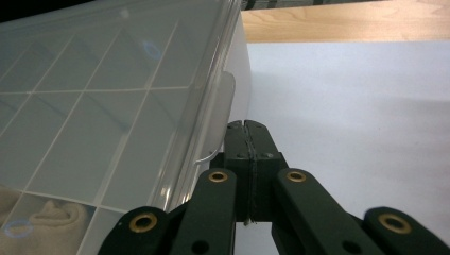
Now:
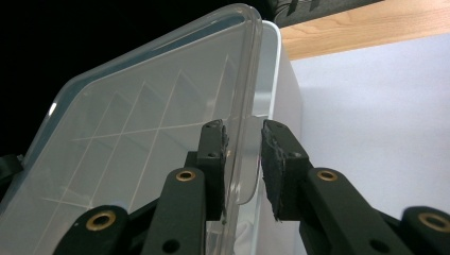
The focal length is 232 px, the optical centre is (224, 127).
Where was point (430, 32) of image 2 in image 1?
[369, 40]
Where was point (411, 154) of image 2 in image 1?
[345, 146]
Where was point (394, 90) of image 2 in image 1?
[337, 86]
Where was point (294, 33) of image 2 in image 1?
[251, 18]
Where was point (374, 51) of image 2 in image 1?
[323, 47]
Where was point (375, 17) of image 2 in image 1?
[327, 17]
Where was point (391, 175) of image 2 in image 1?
[325, 165]
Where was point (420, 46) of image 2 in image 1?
[362, 49]
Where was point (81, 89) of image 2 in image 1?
out of view
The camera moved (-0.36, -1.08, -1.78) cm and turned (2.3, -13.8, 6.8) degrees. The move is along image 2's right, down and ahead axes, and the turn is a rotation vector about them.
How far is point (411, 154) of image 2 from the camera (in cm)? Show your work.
Same point in image 1: (345, 146)
Lens distortion: small
Corrected for the turn = (345, 146) rotated by (-2.3, 13.8, -6.8) degrees = (431, 139)
Shift in x = 431 - 411 = 20 px
Pixels from centre = 431 - 224 = 207 px
Depth = (focal length * move right - pixels from centre * move ahead) / shift = (232 * (-0.36) - 207 * (-1.78)) / 20 = (-83.52 - (-368.46)) / 20 = 284.94 / 20 = 14.2 cm
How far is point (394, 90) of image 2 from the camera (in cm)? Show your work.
Same point in image 1: (337, 86)
Lens distortion: small
Corrected for the turn = (337, 86) rotated by (-2.3, 13.8, -6.8) degrees = (409, 71)
Shift in y = 71 - 90 = -19 px
Pixels from centre = 71 - 127 = -56 px
Depth = (focal length * move down - pixels from centre * move ahead) / shift = (232 * (-1.08) - (-56) * (-1.78)) / (-19) = (-250.56 - 99.68) / (-19) = -350.24 / (-19) = 18.4 cm
